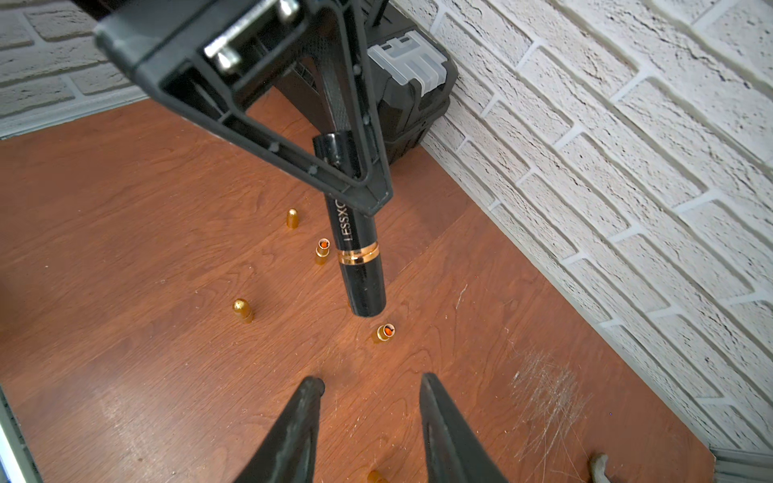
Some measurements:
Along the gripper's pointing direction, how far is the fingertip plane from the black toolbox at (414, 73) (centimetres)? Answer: 41.2
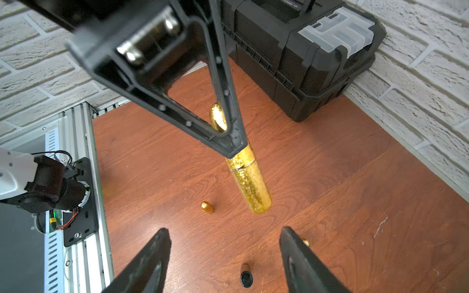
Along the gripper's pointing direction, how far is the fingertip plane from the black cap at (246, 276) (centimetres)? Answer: 8.2
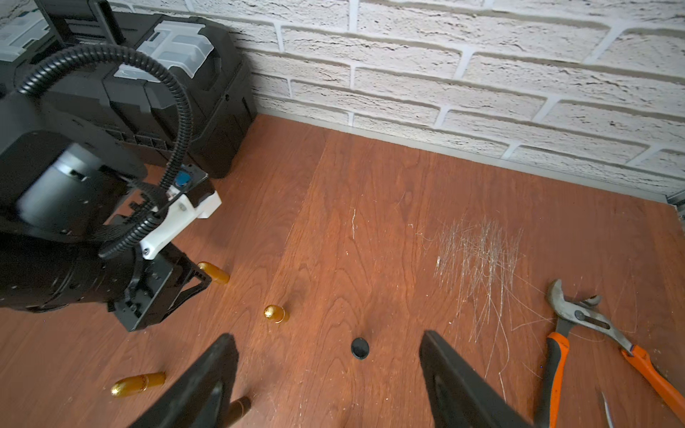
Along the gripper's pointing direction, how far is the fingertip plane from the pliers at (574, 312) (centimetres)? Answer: 17.0
